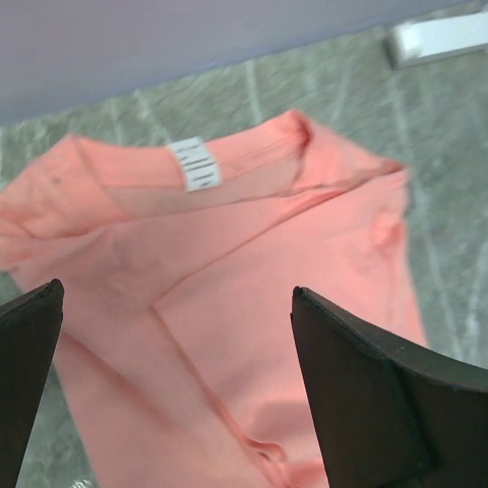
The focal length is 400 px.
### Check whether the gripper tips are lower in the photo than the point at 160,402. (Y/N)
N.

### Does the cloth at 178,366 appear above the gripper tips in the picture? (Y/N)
N.

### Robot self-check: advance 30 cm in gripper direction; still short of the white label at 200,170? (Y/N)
N.

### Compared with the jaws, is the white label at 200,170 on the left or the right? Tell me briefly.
Right, judging by the image.

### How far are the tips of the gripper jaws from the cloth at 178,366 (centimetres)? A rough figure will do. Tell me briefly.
10 cm, roughly.

